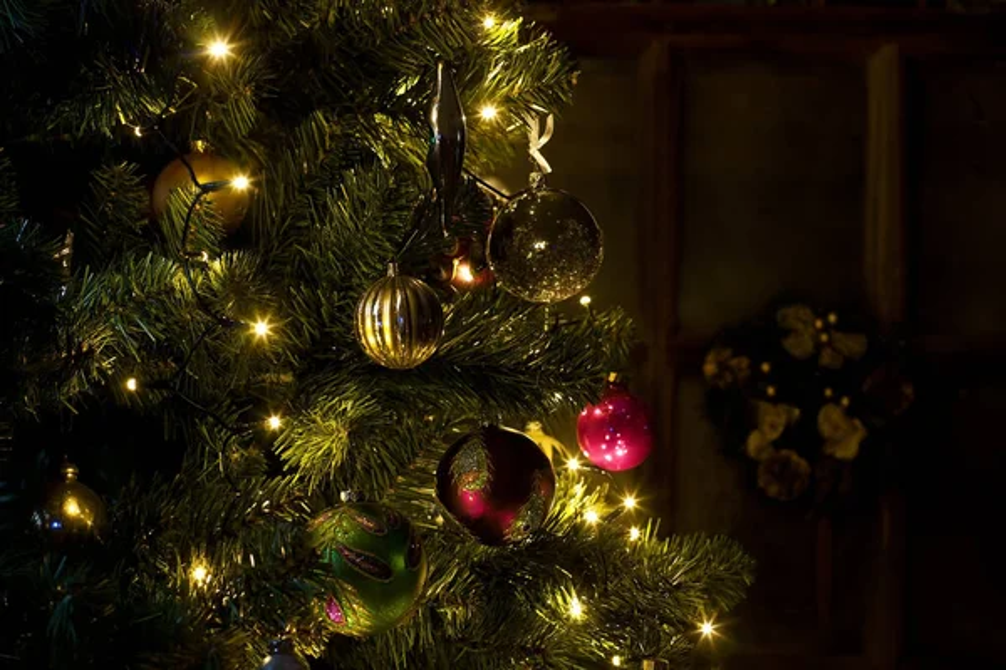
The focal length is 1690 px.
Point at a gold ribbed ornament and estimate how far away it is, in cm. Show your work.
Pixel: (399, 320)
Edge pixels: (393, 263), (401, 369)
Size in the image = sqrt((401 - 393)^2 + (369 - 263)^2) = 106 px
Actual size: about 7.2 cm
Depth = focal length * actual size / size in the image = 1690 * 7.2 / 106 = 114.8 cm
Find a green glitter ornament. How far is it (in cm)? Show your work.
Pixel: (369, 566)
Edge pixels: (357, 503), (383, 630)
Size in the image = sqrt((383 - 357)^2 + (630 - 503)^2) = 130 px
Actual size: about 8.7 cm
Depth = focal length * actual size / size in the image = 1690 * 8.7 / 130 = 113.1 cm
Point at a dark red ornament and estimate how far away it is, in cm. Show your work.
Pixel: (497, 484)
Edge pixels: (453, 444), (540, 525)
Size in the image = sqrt((540 - 453)^2 + (525 - 444)^2) = 119 px
Actual size: about 8.6 cm
Depth = focal length * actual size / size in the image = 1690 * 8.6 / 119 = 122.1 cm
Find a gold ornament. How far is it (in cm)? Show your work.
Pixel: (545, 245)
Edge pixels: (544, 185), (545, 302)
Size in the image = sqrt((545 - 544)^2 + (302 - 185)^2) = 117 px
Actual size: about 8.7 cm
Depth = focal length * actual size / size in the image = 1690 * 8.7 / 117 = 125.7 cm
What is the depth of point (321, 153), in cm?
124.7
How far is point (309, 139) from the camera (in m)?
1.244
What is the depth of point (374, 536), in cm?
112.9
